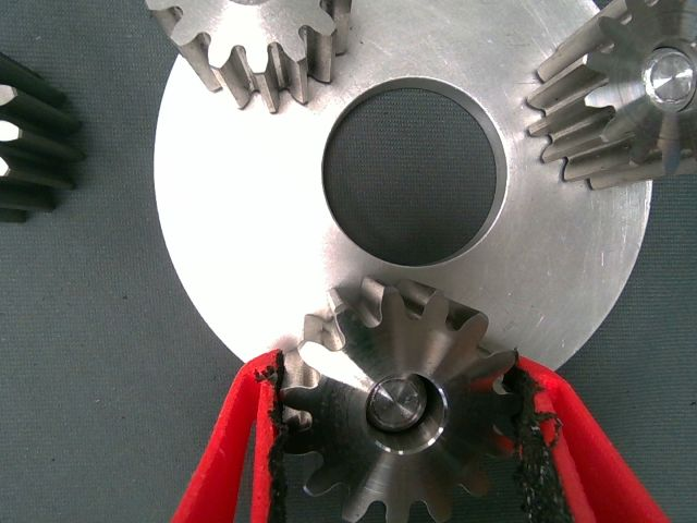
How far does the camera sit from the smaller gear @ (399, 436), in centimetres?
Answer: 8.2 centimetres
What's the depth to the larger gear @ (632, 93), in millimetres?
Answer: 92 millimetres
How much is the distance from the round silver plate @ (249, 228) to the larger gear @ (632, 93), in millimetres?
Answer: 95 millimetres
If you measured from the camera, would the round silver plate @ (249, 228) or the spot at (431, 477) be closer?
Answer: The spot at (431, 477)
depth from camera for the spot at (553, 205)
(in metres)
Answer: 0.119 metres
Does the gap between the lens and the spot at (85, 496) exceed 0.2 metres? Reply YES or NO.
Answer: NO
